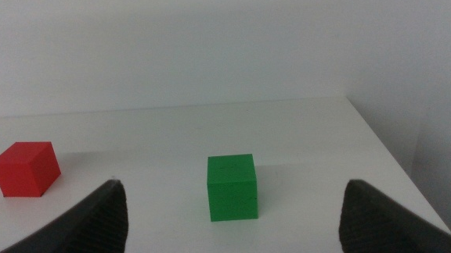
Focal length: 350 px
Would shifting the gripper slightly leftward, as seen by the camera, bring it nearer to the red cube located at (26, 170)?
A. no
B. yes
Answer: B. yes
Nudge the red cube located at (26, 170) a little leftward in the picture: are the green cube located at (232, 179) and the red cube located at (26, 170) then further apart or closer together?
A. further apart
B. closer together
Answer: A. further apart
